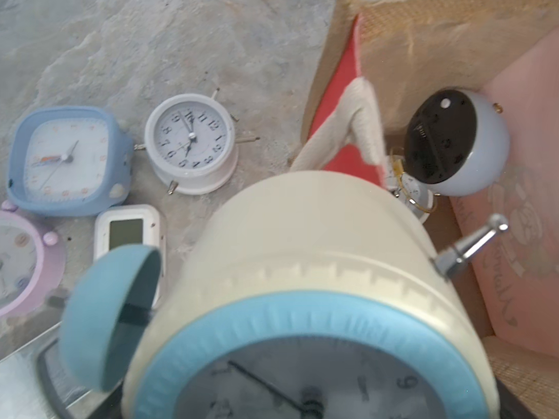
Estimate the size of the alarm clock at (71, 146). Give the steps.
Actual span ≈ 9.4 cm
Endpoints: (66, 216), (74, 106)
Apparent span = √((74 - 66)² + (216 - 106)²) = 110 px
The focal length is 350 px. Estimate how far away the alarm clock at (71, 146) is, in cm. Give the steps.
Distance from the camera = focal length · actual span / apparent span = 350 · 9.4 / 110 = 29.9 cm
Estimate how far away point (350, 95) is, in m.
0.152
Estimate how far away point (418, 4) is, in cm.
17.4
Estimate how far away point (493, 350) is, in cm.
32.9
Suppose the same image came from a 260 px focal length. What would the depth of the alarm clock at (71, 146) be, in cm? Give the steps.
Distance from the camera = focal length · actual span / apparent span = 260 · 9.4 / 110 = 22.2 cm
